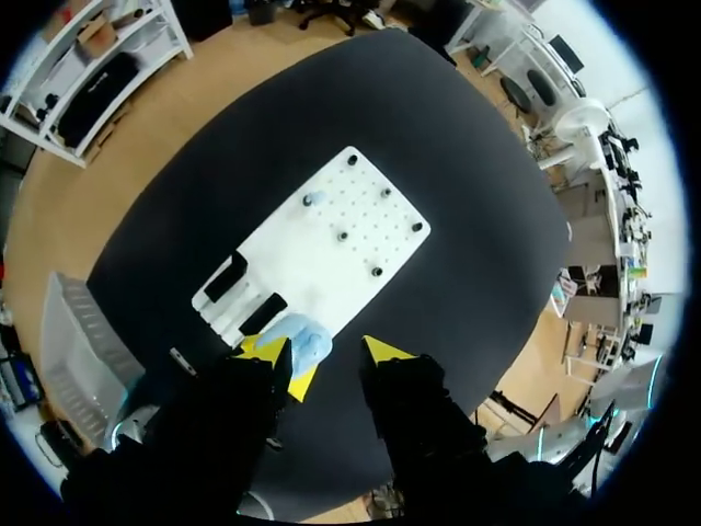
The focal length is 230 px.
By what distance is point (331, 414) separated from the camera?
27.3 cm

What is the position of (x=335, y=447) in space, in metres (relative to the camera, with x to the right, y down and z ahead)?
(0.001, 0.297, 0.269)

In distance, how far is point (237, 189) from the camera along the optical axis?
10.83 inches

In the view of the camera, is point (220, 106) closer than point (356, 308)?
No

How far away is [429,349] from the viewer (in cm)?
29.8

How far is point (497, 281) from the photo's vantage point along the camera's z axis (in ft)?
1.052

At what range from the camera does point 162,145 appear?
0.954 metres

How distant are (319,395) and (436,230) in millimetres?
280

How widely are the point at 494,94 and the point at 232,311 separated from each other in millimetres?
2506

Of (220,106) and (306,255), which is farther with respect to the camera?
(220,106)

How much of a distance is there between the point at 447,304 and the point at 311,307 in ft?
0.635

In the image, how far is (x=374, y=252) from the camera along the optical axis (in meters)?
0.288

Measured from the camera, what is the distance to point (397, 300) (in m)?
0.294

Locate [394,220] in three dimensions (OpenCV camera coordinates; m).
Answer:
(0.077, -0.046, 0.294)

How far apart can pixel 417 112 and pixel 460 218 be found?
0.630 ft

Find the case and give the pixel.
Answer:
(302,340)

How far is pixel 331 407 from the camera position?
0.274m
